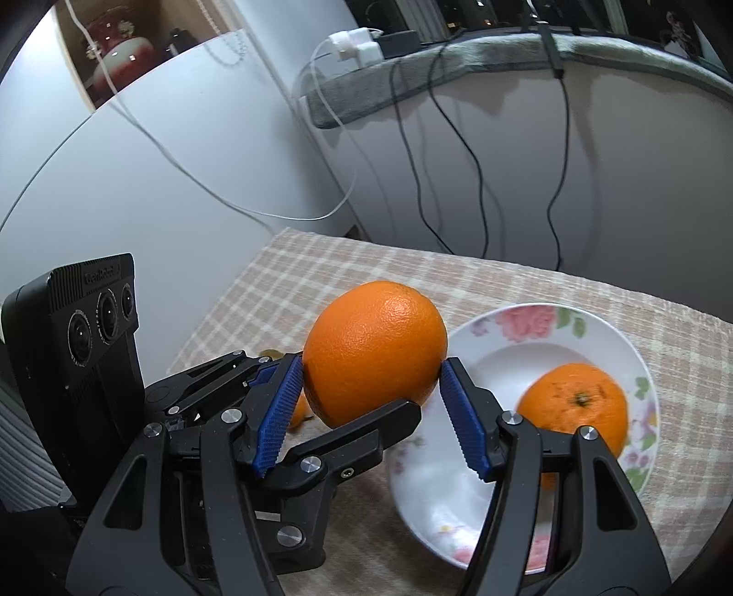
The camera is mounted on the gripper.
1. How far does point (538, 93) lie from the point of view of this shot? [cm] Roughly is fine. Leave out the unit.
22
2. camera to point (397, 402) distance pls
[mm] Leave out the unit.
98
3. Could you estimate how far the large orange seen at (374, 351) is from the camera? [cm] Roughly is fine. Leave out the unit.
11
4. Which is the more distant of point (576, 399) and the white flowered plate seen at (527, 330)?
white flowered plate seen at (527, 330)
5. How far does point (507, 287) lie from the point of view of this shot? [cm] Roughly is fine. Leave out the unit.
23
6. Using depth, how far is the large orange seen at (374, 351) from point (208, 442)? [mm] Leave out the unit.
68
